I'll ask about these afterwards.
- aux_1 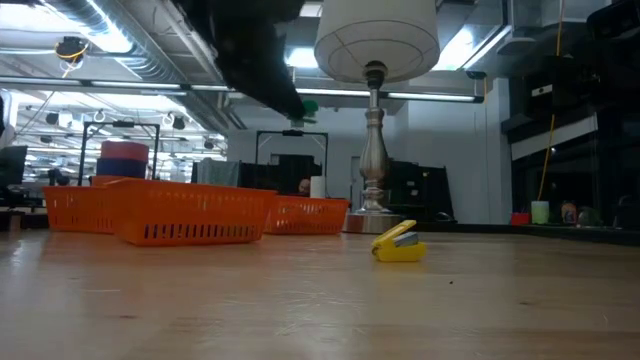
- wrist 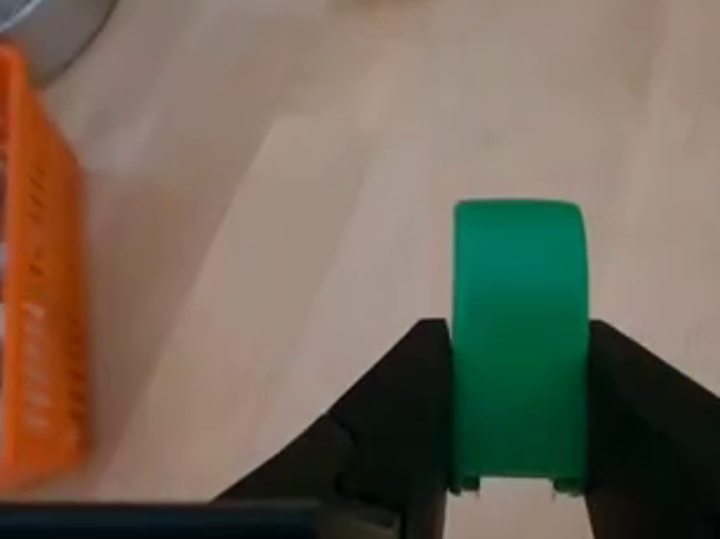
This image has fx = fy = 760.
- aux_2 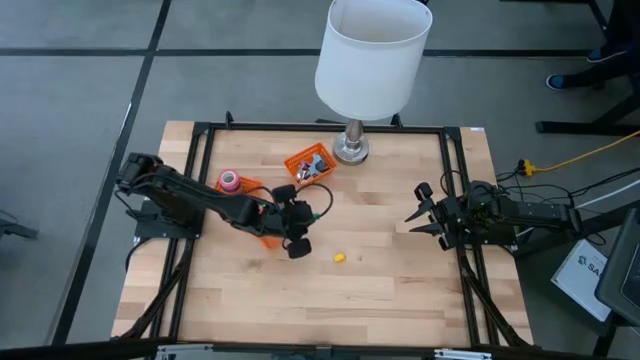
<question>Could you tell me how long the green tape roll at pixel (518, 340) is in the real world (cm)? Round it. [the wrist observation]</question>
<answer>~4 centimetres.</answer>
